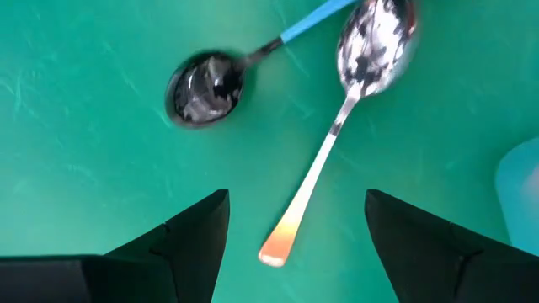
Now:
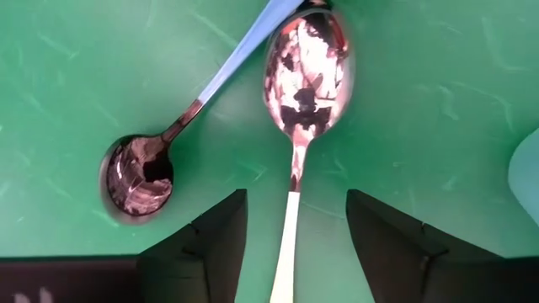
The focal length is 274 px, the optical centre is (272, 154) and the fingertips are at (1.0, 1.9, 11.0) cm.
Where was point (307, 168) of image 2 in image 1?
[348, 120]
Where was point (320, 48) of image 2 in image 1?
[390, 24]
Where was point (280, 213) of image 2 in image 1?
[313, 150]
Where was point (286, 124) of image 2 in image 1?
[346, 79]
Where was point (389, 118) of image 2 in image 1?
[426, 99]
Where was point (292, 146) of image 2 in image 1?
[345, 96]
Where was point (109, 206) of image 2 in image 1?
[169, 107]
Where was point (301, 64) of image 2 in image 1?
[371, 33]
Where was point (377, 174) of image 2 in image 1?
[400, 141]
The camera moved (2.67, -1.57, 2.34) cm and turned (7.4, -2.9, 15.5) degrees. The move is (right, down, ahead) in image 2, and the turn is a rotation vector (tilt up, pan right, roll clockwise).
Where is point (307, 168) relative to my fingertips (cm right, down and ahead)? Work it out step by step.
Match in image 1: (348, 120)
Lens distortion: small
Without the rotation = (348, 120) rotated by (-7.4, 2.9, -15.5) degrees = (355, 134)
Shift in x = 355 - 307 = 48 px
Pixels from centre = 355 - 272 = 83 px
Depth = (focal length · move right - pixels from centre · move ahead) / shift = (274 · 2.67 - 83 · 2.34) / 48 = (731.58 - 194.22) / 48 = 537.36 / 48 = 11.2 cm
Right of the camera = (x - centre x) · depth / focal length = (307 - 272) · 11.2 / 274 = 1.4 cm
Down from the camera = (y - centre y) · depth / focal length = (168 - 154) · 11.2 / 274 = 0.6 cm
From the fingertips = (right, down, depth) - fingertips = (1.4, 0.6, 11.2) - (1.0, 1.9, 11.0) = (0.4, -1.3, 0.2) cm
Between the fingers? maybe
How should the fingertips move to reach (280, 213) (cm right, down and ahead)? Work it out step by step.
Match in image 1: (313, 150)
Lens distortion: small
Without the rotation = (313, 150) rotated by (-7.4, 2.9, -15.5) degrees = (330, 172)
Shift in x = 330 - 280 = 50 px
Pixels from centre = 330 - 272 = 58 px
Depth = (focal length · move right - pixels from centre · move ahead) / shift = (274 · 2.67 - 58 · 2.34) / 50 = (731.58 - 135.72) / 50 = 595.86 / 50 = 11.9 cm
Right of the camera = (x - centre x) · depth / focal length = (280 - 272) · 11.9 / 274 = 0.3 cm
Down from the camera = (y - centre y) · depth / focal length = (213 - 154) · 11.9 / 274 = 2.6 cm
From the fingertips = (right, down, depth) - fingertips = (0.3, 2.6, 11.9) - (1.0, 1.9, 11.0) = (-0.7, 0.7, 0.9) cm
Between the fingers? maybe
